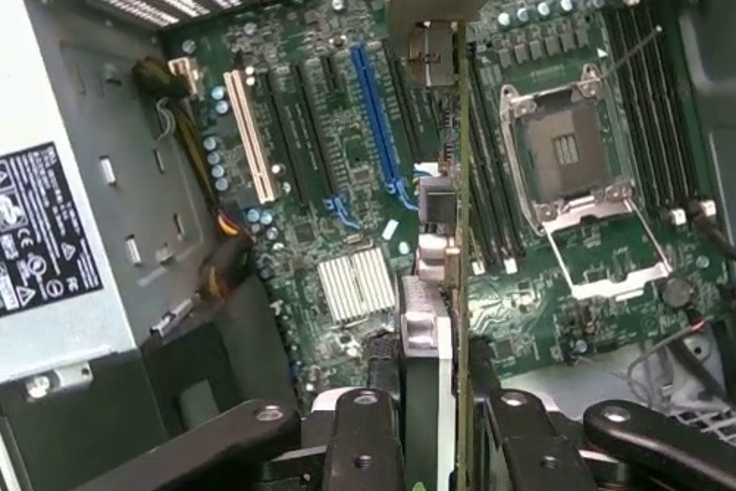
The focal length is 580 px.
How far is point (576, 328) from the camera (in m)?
0.40
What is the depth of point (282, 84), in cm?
37.7
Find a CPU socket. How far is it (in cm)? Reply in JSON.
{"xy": [566, 181], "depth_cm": 38.4}
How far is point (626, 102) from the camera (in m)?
0.38
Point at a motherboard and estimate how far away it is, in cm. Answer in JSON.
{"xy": [322, 134], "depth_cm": 37.9}
